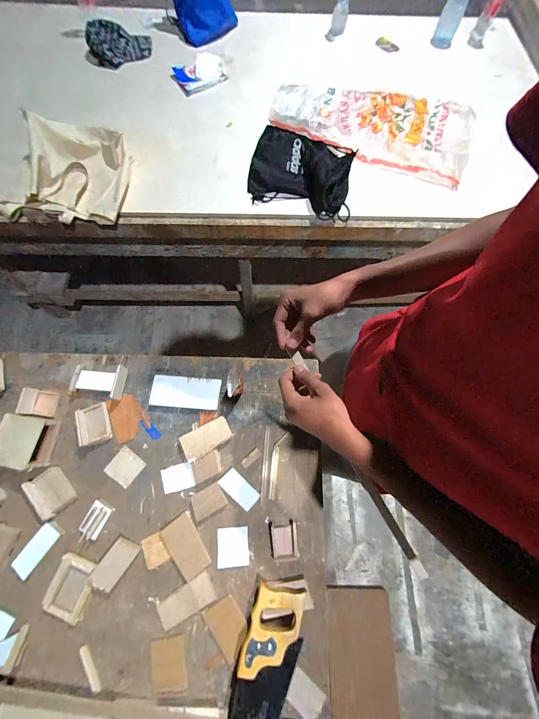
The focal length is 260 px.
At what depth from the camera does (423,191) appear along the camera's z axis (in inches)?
52.09

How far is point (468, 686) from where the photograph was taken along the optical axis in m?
1.07

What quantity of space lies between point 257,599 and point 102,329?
158.8cm

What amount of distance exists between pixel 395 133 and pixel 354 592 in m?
1.38

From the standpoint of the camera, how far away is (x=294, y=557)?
0.55 meters

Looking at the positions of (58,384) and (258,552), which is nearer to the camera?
(258,552)

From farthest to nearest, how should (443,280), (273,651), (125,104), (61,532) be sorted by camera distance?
(125,104), (61,532), (273,651), (443,280)

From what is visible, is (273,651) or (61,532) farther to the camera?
(61,532)

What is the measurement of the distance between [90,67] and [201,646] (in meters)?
2.05

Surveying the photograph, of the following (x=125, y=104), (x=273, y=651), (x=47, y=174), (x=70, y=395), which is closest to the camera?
(x=273, y=651)

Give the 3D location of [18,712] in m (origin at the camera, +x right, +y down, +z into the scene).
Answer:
(-0.461, 0.647, 0.478)

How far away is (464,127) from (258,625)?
5.253 feet

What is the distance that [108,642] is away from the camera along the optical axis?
1.692 feet

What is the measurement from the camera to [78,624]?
1.714 feet

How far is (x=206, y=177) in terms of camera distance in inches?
39.22

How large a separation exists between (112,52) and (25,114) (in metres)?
0.67

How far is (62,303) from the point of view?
4.494 feet

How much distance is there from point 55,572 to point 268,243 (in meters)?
1.06

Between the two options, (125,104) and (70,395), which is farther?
(125,104)

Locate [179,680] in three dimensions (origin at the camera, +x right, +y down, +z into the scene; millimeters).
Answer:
(-173, 614, 498)

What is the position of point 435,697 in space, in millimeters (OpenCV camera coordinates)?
(677, 1377, 1061)

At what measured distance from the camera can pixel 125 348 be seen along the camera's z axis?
5.226 ft

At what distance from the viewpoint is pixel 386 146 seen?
0.93 metres
